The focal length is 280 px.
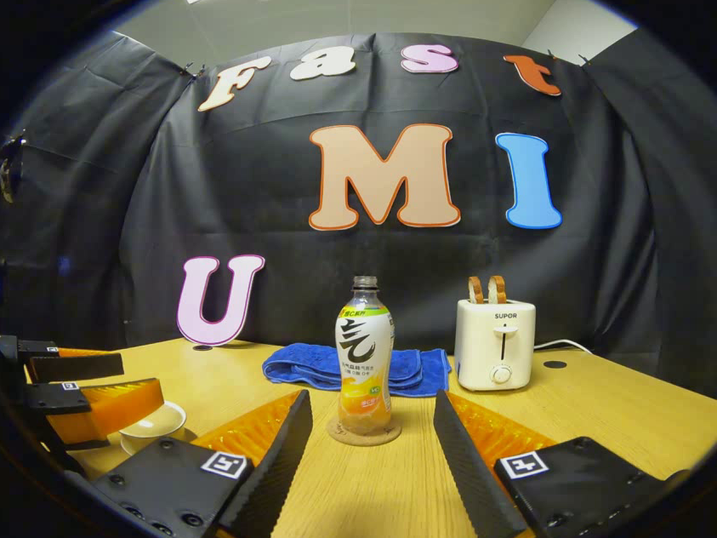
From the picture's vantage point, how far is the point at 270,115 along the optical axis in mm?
723

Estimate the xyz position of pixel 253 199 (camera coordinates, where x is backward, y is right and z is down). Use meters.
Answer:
(-0.734, -0.309, -0.230)

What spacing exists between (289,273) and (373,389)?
0.51 m

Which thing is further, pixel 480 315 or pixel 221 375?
pixel 221 375

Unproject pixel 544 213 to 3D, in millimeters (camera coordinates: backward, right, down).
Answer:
(-569, 476, -169)

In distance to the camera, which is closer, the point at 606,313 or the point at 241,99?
the point at 606,313

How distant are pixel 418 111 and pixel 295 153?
0.38 m

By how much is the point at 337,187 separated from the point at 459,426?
0.68m

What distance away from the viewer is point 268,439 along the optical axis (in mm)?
86

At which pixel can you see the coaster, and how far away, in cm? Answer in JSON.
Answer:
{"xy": [364, 434], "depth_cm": 27.6}

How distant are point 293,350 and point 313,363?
0.08 meters

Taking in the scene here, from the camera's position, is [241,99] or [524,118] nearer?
[524,118]

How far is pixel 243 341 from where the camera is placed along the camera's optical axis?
2.458ft

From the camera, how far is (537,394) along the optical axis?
34.1 centimetres

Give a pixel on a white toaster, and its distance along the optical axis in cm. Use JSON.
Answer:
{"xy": [496, 342], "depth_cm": 37.3}

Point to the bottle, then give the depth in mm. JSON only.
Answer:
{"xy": [364, 359], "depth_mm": 267}

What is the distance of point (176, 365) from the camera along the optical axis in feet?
1.56

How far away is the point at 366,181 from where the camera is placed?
2.177 ft

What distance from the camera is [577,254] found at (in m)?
0.54

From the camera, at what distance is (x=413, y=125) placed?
636 millimetres

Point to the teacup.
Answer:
[154, 426]
